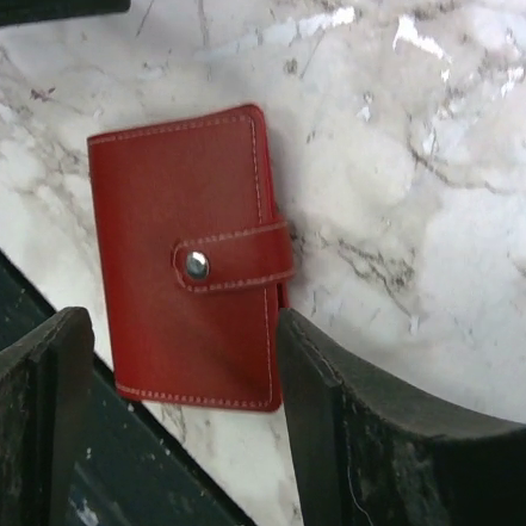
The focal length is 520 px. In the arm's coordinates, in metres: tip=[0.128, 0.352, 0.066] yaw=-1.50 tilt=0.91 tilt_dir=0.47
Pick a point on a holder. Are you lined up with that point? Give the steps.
Holder: pixel (190, 257)
Going straight down, the gripper lands at: (233, 300)
Error right in the image: about -0.014 m
Error up in the image: about 0.015 m
Image right, in the arm's axes = (cos(yaw), sin(yaw)) = (cos(-1.50), sin(-1.50)) = (0.071, -0.997)
Image up, in the arm's axes = (-sin(yaw), cos(yaw)) = (0.997, 0.071)
Move = error right * image right + error up * image up = -0.014 * (0.071, -0.997) + 0.015 * (0.997, 0.071) = (0.014, 0.015) m
New position = tip + move = (0.128, 0.352) + (0.014, 0.015) = (0.142, 0.367) m
Distance to move = sqrt(0.014^2 + 0.015^2) = 0.021 m
Lined up (within 0.02 m)? 0.021 >= 0.02, so no
